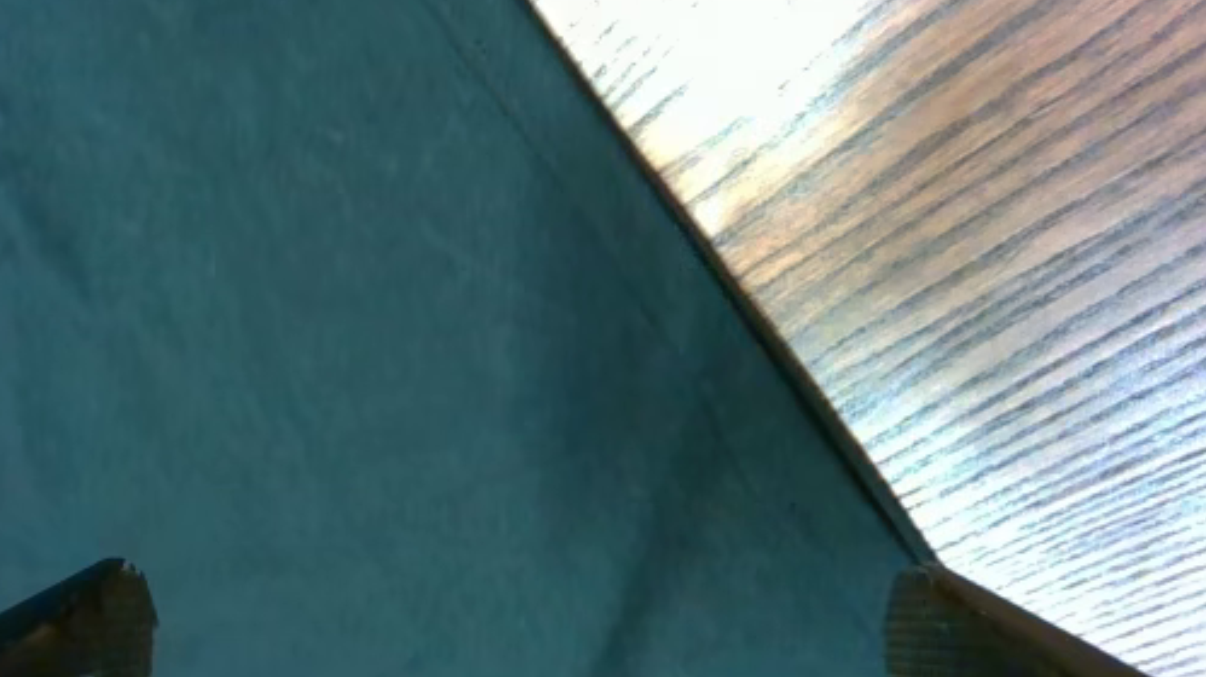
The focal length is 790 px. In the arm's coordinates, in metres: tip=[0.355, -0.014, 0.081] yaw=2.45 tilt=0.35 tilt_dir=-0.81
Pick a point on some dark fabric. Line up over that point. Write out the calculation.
Dark fabric: at (242, 308)
Going straight down, the gripper lands at: (660, 330)
Offset right in the picture: about -0.115 m
Offset up in the picture: about -0.011 m (measured parallel to the ground, though from here the point appears above the landing spot)
Picture right, in the arm's axes = (cos(yaw), sin(yaw)) = (cos(2.45), sin(2.45)) = (-0.770, 0.638)
Picture up, in the arm's axes = (-sin(yaw), cos(yaw)) = (-0.638, -0.770)
Move = offset right * picture right + offset up * picture up = -0.115 * (-0.770, 0.638) + (-0.011) * (-0.638, -0.770) = (0.096, -0.065) m
New position = tip + move = (0.355, -0.014) + (0.096, -0.065) = (0.451, -0.079) m
Distance to move = sqrt(0.096^2 + (-0.065)^2) = 0.116 m
Lined up already (within 0.02 m)? 0.116 >= 0.02, so no
